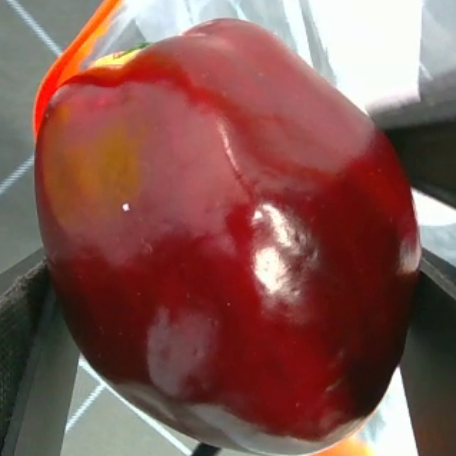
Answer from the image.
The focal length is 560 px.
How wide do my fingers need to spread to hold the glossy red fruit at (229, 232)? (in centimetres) around 7.0 cm
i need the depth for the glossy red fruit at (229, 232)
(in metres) around 0.084 m
